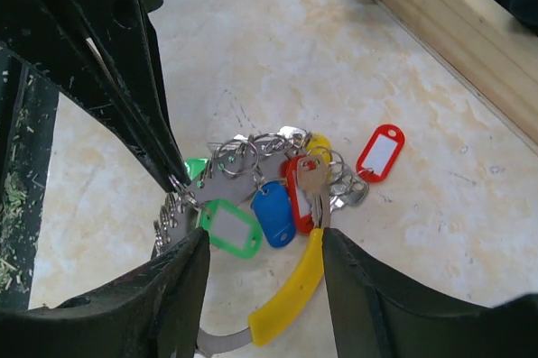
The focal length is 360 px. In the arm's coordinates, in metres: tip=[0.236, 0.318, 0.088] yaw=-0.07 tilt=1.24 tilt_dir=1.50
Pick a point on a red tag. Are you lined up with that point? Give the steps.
Red tag: pixel (380, 153)
Spot straight below the gripper: (267, 265)
Offset right in the picture: about 0.076 m
Offset up in the picture: about 0.076 m
Picture right, in the arm's axes = (cos(yaw), sin(yaw)) = (cos(-0.07), sin(-0.07)) = (0.998, -0.070)
Picture up, in the arm's axes = (-sin(yaw), cos(yaw)) = (0.070, 0.998)
Move = offset right * picture right + offset up * picture up = 0.076 * (0.998, -0.070) + 0.076 * (0.070, 0.998) = (0.081, 0.071) m
New position = tip + move = (0.236, 0.318) + (0.081, 0.071) = (0.317, 0.389) m
Distance to move = sqrt(0.081^2 + 0.071^2) = 0.108 m
Lined up (within 0.02 m)? 0.108 >= 0.02, so no
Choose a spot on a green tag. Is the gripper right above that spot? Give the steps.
Green tag: pixel (236, 233)
Spot straight below the gripper: (267, 265)
Offset right in the picture: about -0.017 m
Offset up in the picture: about 0.010 m
Picture right, in the arm's axes = (cos(yaw), sin(yaw)) = (cos(-0.07), sin(-0.07)) = (0.998, -0.070)
Picture up, in the arm's axes = (-sin(yaw), cos(yaw)) = (0.070, 0.998)
Move = offset right * picture right + offset up * picture up = -0.017 * (0.998, -0.070) + 0.010 * (0.070, 0.998) = (-0.016, 0.011) m
New position = tip + move = (0.236, 0.318) + (-0.016, 0.011) = (0.220, 0.329) m
Distance to move = sqrt((-0.016)^2 + 0.011^2) = 0.019 m
Lined up (within 0.02 m)? 0.019 < 0.02, so yes
